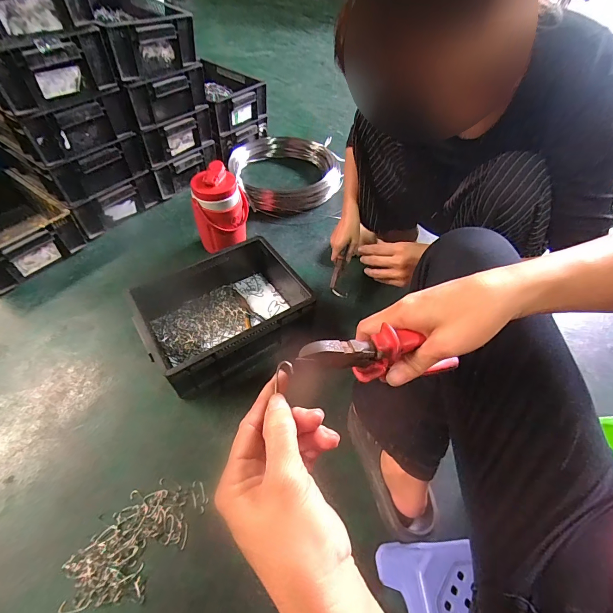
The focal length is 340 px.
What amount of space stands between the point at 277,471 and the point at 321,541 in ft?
0.132

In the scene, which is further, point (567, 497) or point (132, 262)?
point (132, 262)

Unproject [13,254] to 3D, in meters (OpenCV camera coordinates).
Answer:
(-0.705, -0.126, 0.807)

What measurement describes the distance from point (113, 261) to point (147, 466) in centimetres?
57.9

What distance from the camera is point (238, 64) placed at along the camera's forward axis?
6.686ft

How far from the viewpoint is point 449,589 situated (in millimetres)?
396

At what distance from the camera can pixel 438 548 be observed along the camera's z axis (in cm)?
42.5

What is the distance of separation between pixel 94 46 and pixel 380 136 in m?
0.656

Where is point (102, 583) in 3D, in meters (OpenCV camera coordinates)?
(-0.299, 0.406, 0.492)

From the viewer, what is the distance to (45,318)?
0.806 metres

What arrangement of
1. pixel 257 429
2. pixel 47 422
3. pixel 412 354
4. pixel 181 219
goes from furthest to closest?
pixel 181 219 → pixel 47 422 → pixel 412 354 → pixel 257 429

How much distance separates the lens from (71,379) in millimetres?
699

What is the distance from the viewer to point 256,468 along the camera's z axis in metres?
0.206

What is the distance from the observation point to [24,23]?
63.5cm

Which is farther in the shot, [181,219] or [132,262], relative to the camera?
[181,219]

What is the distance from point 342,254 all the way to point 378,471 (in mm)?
468

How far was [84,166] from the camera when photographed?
84.7cm

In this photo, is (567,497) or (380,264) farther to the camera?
(380,264)

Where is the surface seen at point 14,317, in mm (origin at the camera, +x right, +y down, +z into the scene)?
(-703, 26, 808)

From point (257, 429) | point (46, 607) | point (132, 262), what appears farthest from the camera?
point (132, 262)

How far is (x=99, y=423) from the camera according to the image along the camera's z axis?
652 mm

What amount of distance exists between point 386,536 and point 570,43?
0.750 m

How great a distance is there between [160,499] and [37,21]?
0.921 metres
